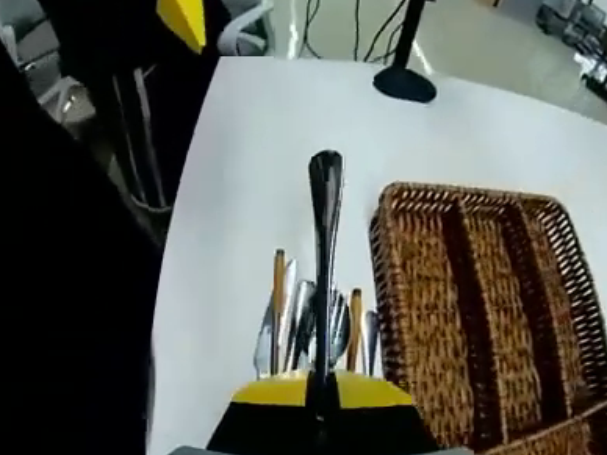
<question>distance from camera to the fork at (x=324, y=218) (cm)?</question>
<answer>about 14.7 centimetres</answer>
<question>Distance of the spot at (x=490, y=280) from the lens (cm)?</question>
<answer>about 31.1 centimetres</answer>
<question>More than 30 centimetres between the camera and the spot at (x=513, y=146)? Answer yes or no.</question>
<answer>yes</answer>
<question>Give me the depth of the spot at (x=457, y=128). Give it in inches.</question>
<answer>about 17.6 inches</answer>
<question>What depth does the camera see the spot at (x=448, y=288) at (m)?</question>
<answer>about 0.304 metres</answer>
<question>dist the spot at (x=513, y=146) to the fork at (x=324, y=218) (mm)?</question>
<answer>about 460 millimetres</answer>
